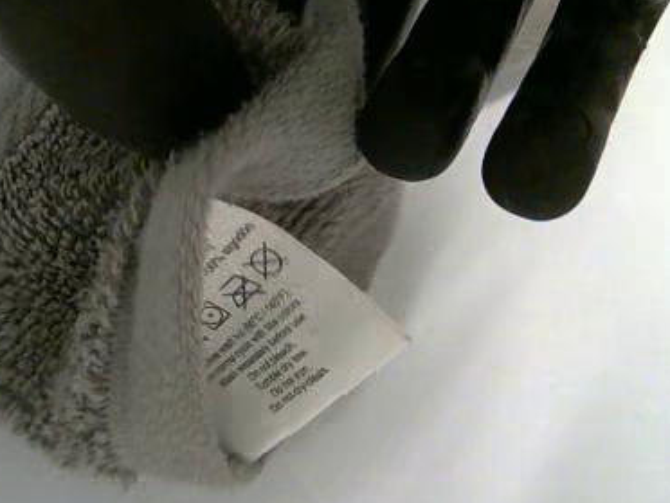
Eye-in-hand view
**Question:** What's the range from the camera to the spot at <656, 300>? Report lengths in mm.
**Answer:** About 335mm from the camera.

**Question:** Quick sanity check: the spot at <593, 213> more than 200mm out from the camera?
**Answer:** yes

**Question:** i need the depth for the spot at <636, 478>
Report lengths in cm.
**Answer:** I'd say 29.7cm.

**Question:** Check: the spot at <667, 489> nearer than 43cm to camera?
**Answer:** yes

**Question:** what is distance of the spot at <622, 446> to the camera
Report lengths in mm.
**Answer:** Approximately 299mm.

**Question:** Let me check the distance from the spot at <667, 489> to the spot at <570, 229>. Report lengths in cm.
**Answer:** approx 11.5cm

